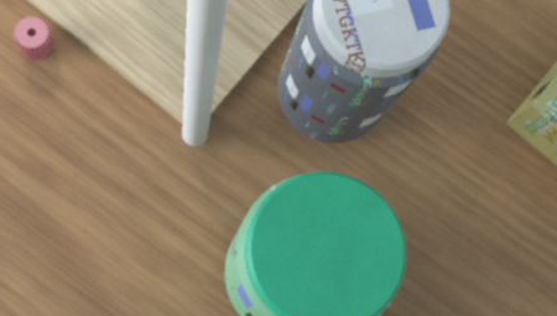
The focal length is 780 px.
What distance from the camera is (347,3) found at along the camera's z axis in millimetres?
389

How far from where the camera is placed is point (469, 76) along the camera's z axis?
536 millimetres

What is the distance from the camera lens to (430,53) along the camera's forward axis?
0.390m

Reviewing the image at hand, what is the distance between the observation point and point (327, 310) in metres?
0.367

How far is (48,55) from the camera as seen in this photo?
50.1cm

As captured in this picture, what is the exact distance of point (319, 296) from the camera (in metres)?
0.368

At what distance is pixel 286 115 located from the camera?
50.5cm

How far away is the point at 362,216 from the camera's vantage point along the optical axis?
0.380m

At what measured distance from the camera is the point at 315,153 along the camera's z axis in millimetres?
509
